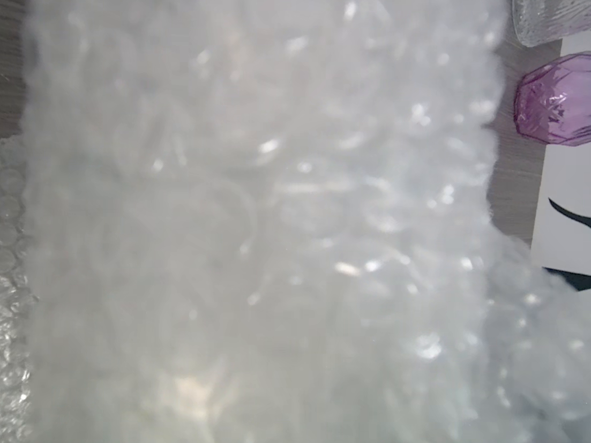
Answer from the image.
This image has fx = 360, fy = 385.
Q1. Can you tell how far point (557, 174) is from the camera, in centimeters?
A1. Approximately 60.9 centimeters.

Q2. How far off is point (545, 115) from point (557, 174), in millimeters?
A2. I get 192 millimeters.

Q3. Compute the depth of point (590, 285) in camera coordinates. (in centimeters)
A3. 58.0 centimeters, roughly.

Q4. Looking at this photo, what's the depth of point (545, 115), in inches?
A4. 18.0 inches, roughly.

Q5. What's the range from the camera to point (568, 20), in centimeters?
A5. The camera is 43.8 centimeters from point (568, 20).

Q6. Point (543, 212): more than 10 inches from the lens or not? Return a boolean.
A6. True

